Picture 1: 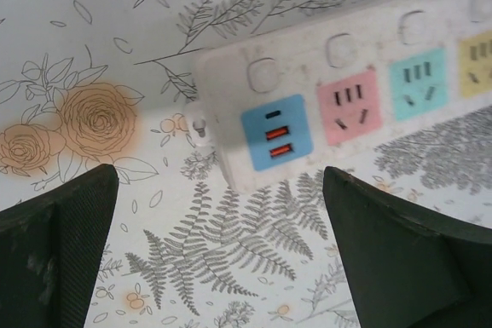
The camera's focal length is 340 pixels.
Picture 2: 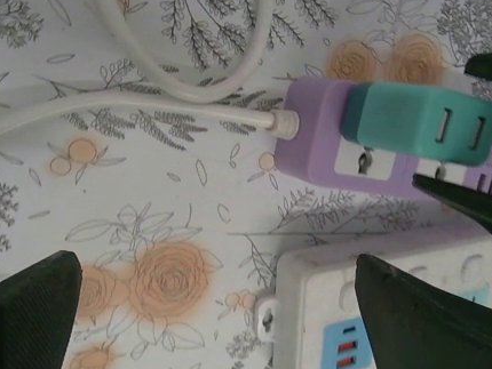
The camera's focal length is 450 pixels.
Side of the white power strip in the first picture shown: right.
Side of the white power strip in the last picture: right.
